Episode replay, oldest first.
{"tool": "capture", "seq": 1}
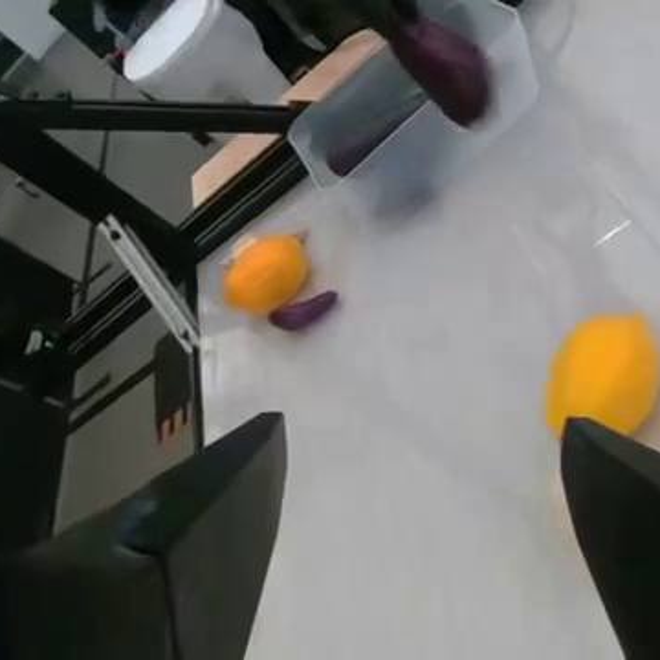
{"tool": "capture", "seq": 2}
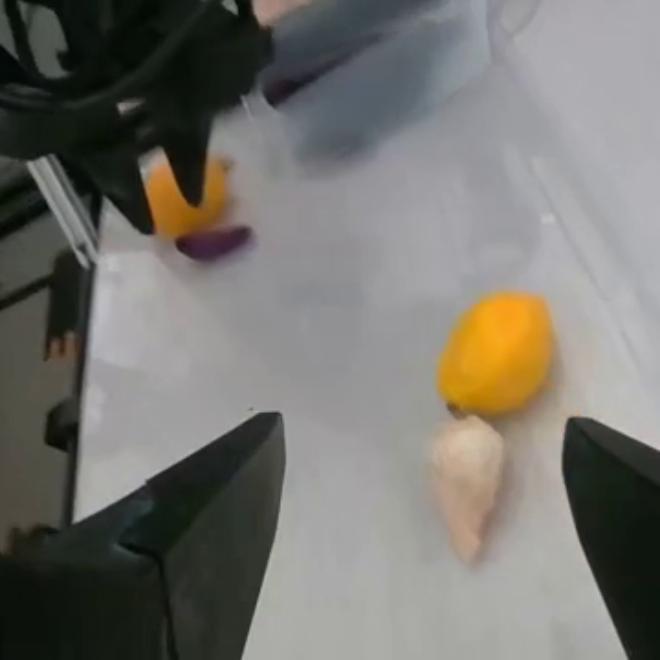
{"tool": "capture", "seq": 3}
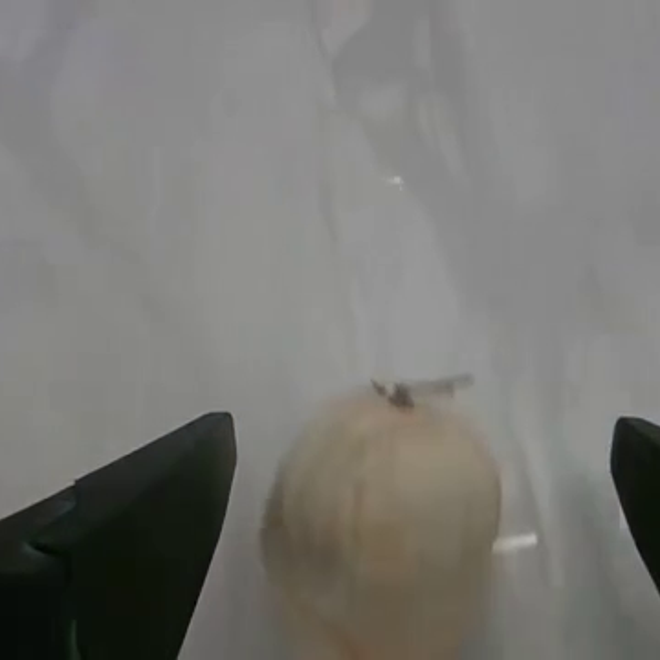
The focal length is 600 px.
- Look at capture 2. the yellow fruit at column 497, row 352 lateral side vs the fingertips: right
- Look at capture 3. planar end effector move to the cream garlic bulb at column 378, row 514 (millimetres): 10 left / 0 down
